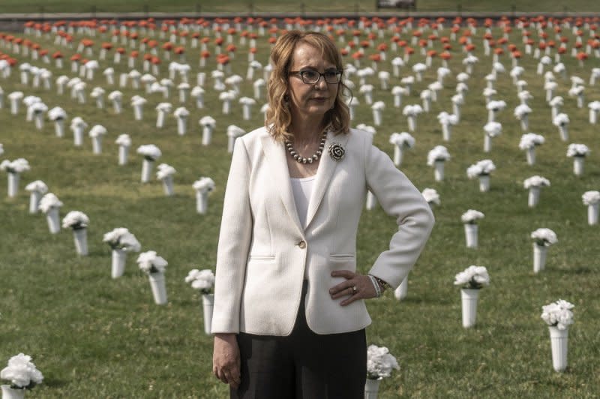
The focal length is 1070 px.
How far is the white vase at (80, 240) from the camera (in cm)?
1506.2
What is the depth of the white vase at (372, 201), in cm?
1806.2
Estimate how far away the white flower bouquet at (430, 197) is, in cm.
1557.0
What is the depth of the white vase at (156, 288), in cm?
1244.5
